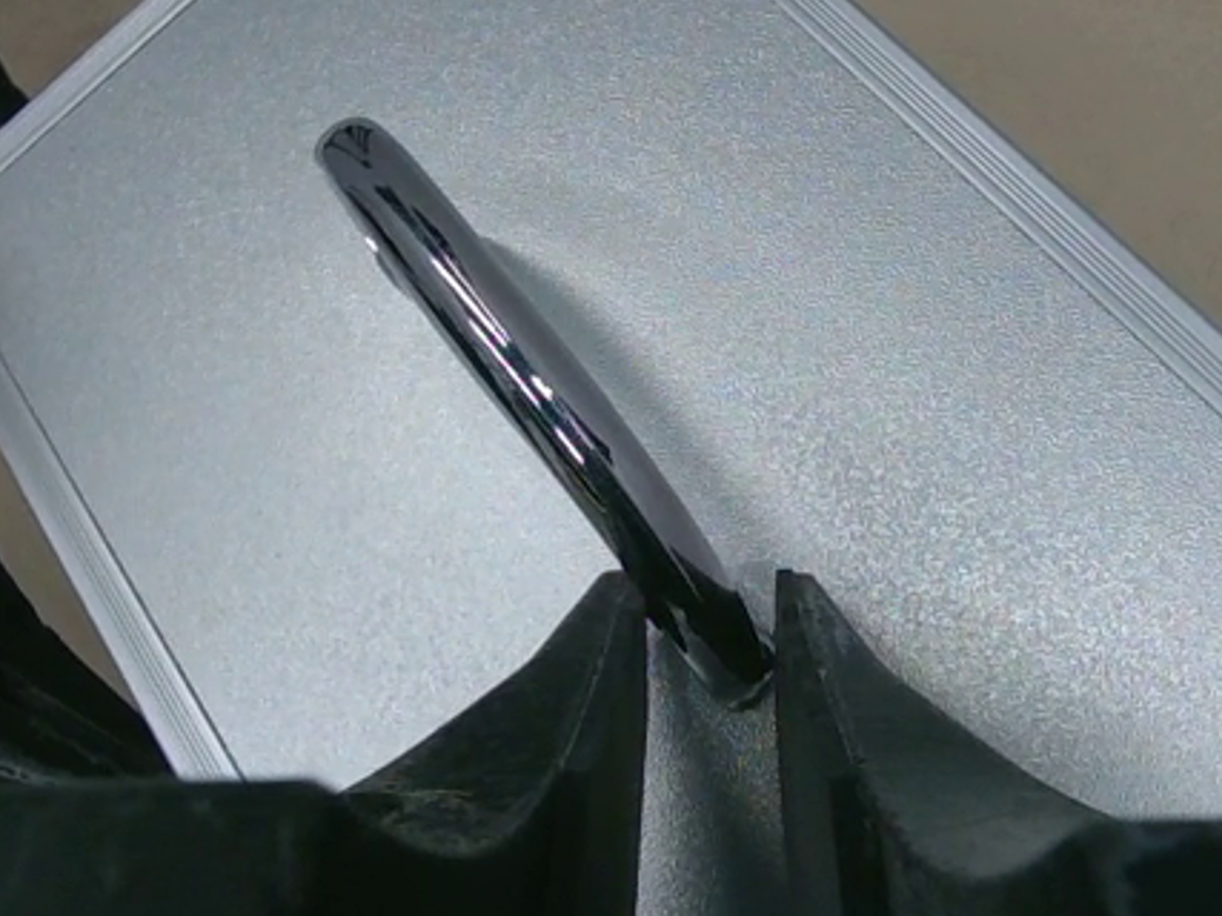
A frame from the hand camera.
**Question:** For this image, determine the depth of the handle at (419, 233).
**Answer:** 4.9 inches

